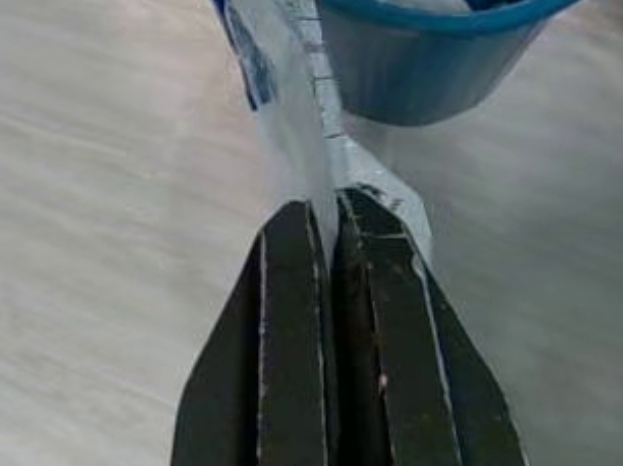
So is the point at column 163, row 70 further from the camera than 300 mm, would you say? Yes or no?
yes
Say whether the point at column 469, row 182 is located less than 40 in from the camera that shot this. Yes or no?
yes
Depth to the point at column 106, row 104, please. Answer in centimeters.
79.6 cm
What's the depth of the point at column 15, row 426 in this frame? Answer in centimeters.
73.7 cm
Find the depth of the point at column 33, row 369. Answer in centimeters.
74.6 cm
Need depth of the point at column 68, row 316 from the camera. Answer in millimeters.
754 mm
